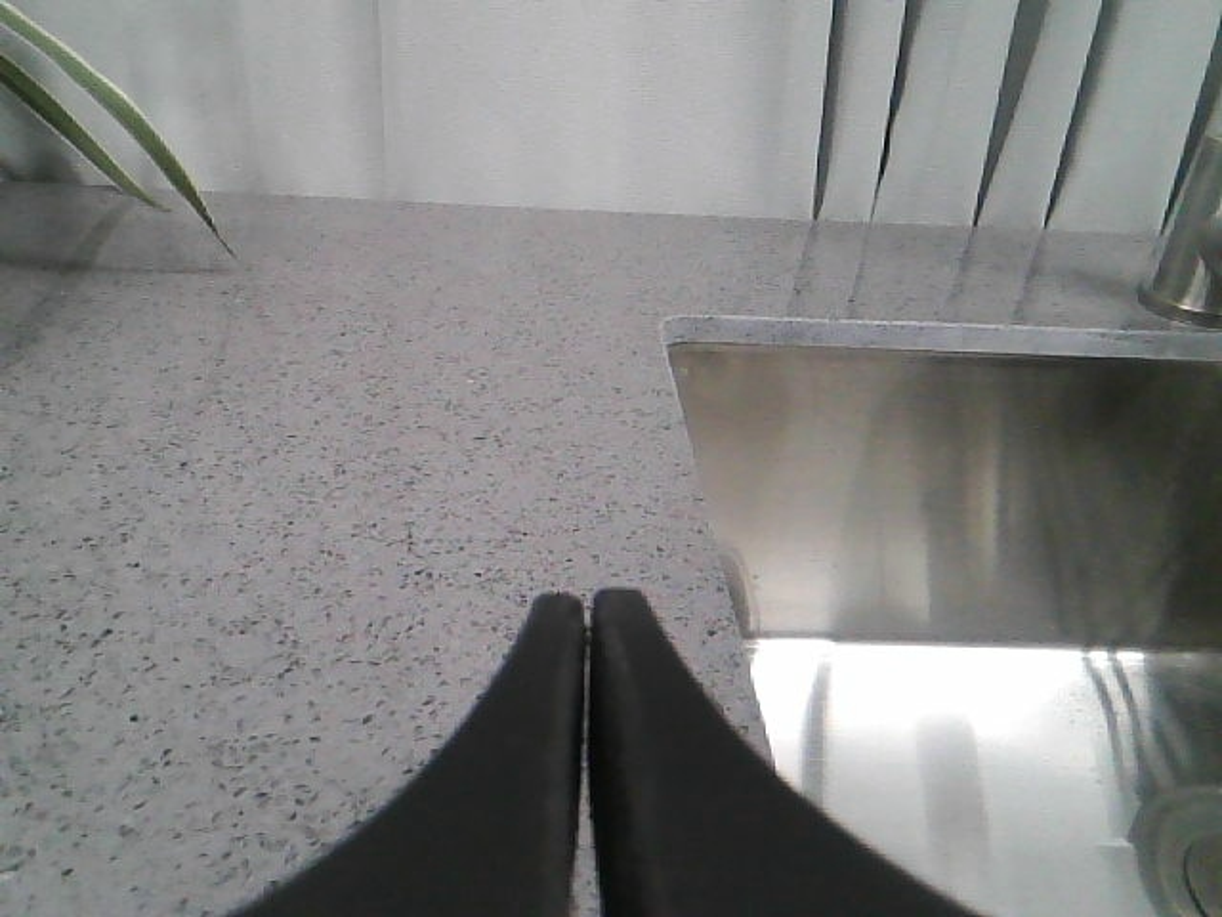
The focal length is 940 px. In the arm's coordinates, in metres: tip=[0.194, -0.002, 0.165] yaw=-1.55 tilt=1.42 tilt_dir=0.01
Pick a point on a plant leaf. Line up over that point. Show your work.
Plant leaf: pixel (69, 62)
Spot straight below the gripper: below the picture
Error right in the picture ≈ -0.215 m
Error up in the picture ≈ 0.342 m
Picture right, in the arm's axes = (cos(yaw), sin(yaw)) = (cos(-1.55), sin(-1.55)) = (0.021, -1.000)
Picture up, in the arm's axes = (-sin(yaw), cos(yaw)) = (1.000, 0.021)
Move = error right * picture right + error up * picture up = -0.215 * (0.021, -1.000) + 0.342 * (1.000, 0.021) = (0.337, 0.222) m
Goal = tip + move = (0.194, -0.002) + (0.337, 0.222) = (0.531, 0.220) m
Length of the move = sqrt(0.337^2 + 0.222^2) = 0.404 m
Lined up to begin with (within 0.02 m)? 0.404 >= 0.02, so no
